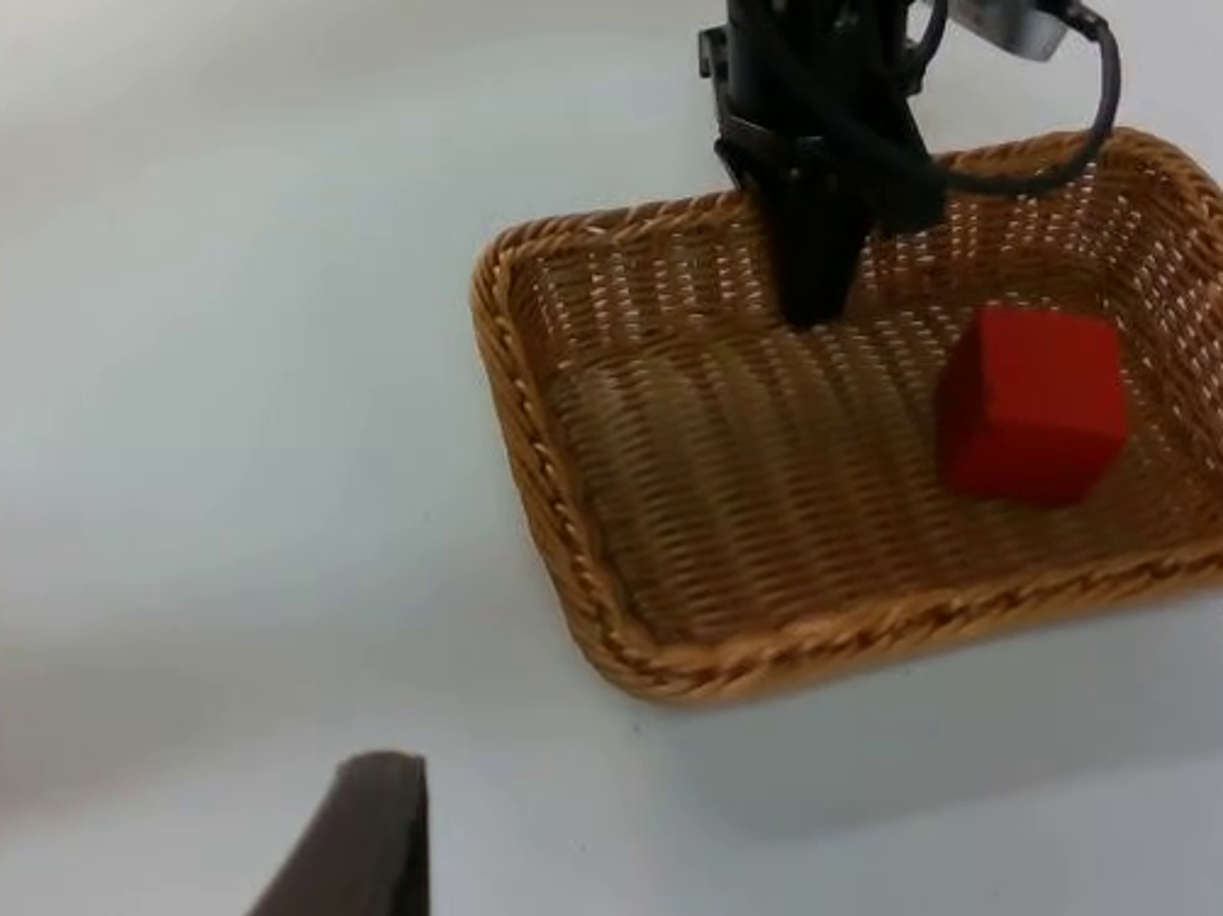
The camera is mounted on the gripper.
> I need the width of the cube seen at (1029, 403). A rough figure will do. Write numbers in words.
sixty-eight millimetres
> What is the distance between the cube seen at (1029, 403) and the basket seen at (534, 434), measured point to point? A rough figure will do. Write numbers in words.
one hundred seventy-seven millimetres
